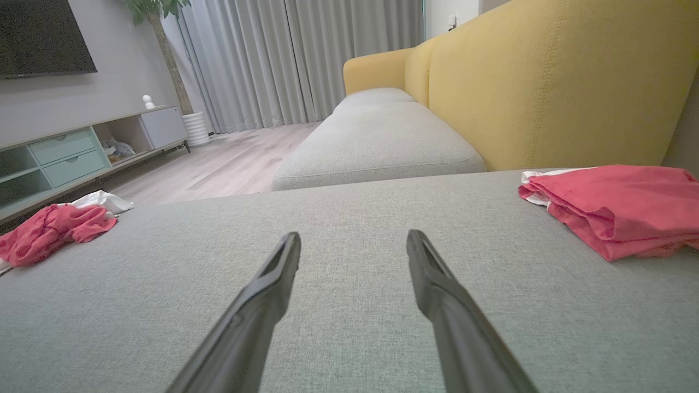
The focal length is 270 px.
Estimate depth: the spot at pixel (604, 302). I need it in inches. Close to 8 inches.
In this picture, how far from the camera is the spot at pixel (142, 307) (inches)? Maybe 10 inches.
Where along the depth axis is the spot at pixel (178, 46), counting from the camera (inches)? Around 129 inches.
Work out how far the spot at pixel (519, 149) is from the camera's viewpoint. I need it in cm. I'd say 58 centimeters.
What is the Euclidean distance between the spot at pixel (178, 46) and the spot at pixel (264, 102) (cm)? Approximately 120 centimeters.
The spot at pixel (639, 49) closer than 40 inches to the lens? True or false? true
